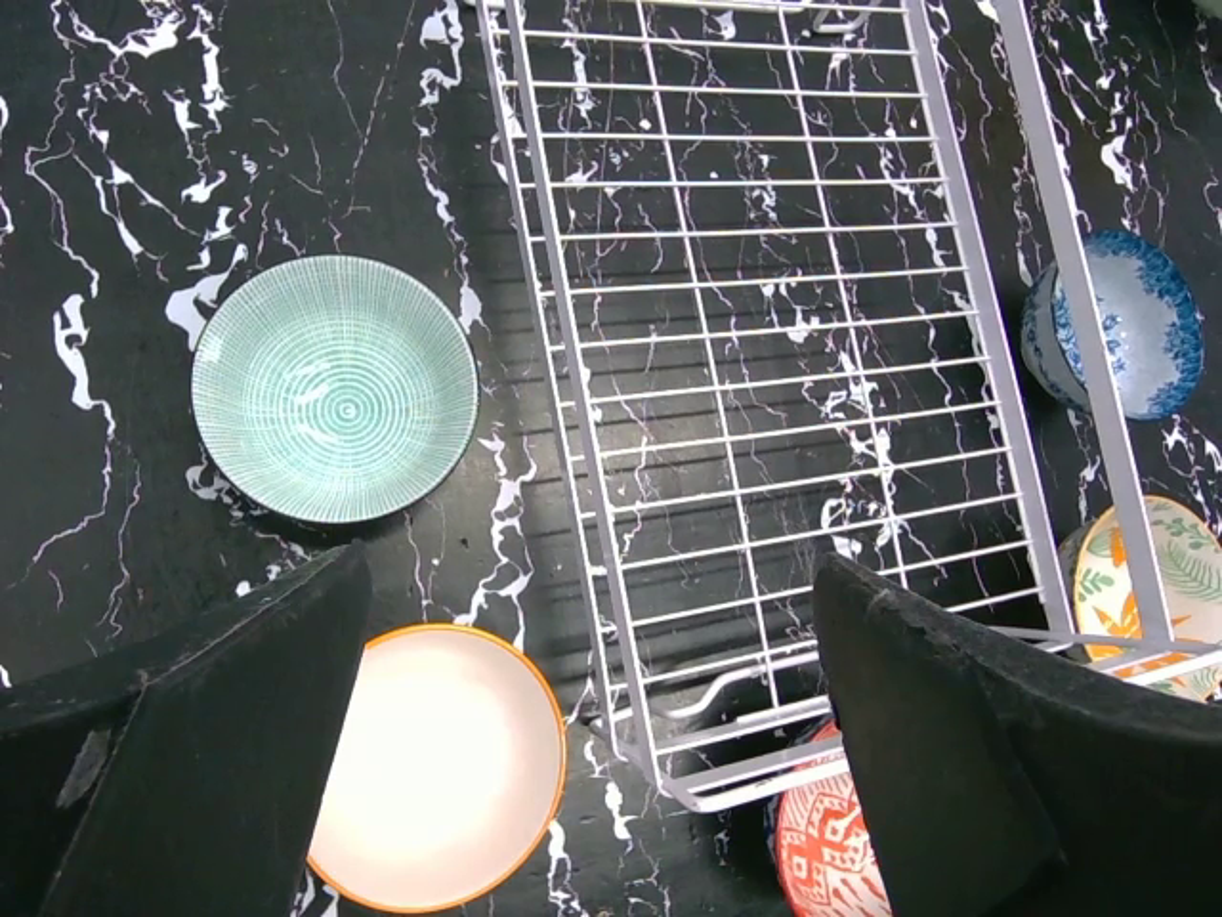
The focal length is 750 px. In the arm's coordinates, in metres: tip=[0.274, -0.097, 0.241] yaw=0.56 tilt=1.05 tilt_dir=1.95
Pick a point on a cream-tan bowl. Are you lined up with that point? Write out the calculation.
Cream-tan bowl: at (447, 772)
Spot straight below the gripper: (451, 568)
Offset right in the image ≈ -0.001 m
Offset up in the image ≈ -0.090 m
Image right, in the arm's axes = (cos(yaw), sin(yaw)) = (cos(0.56), sin(0.56)) = (0.847, 0.531)
Image up, in the arm's axes = (-sin(yaw), cos(yaw)) = (-0.531, 0.847)
Move = offset right × image right + offset up × image up = -0.001 × (0.847, 0.531) + (-0.090) × (-0.531, 0.847) = (0.047, -0.077) m
New position = tip + move = (0.274, -0.097) + (0.047, -0.077) = (0.321, -0.174) m
Distance to move = √(0.047² + (-0.077)²) = 0.090 m
Lined up (within 0.02 m)? 0.090 ≥ 0.02, so no
